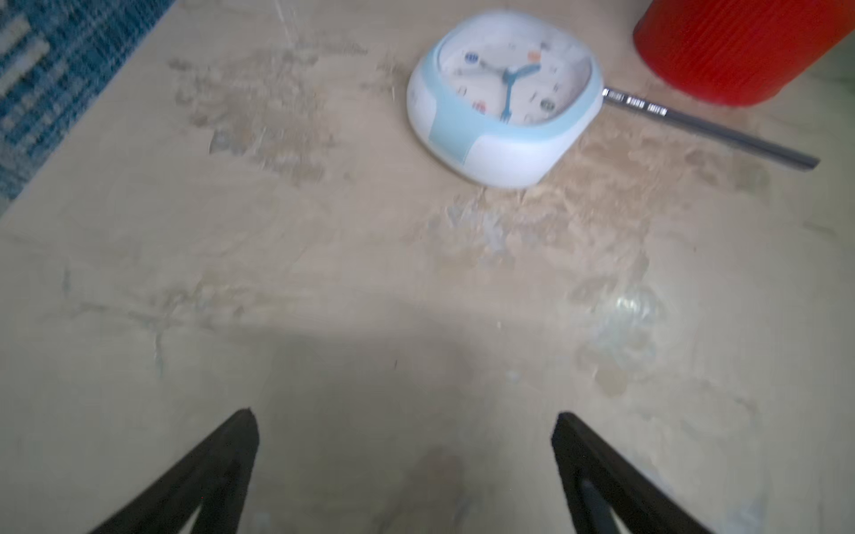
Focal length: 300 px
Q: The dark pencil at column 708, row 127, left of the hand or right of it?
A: Right.
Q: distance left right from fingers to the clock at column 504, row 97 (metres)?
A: Right: 0.046 m.
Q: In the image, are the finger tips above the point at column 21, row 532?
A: Yes.
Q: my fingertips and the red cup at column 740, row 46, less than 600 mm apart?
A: Yes.
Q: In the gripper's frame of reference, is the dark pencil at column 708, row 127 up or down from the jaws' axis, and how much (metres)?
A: Up: 0.072 m.
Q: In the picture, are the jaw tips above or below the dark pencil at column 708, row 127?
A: Below.
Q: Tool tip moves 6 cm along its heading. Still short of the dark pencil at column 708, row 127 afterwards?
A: Yes.
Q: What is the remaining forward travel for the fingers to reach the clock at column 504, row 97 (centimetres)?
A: 11.1 cm.
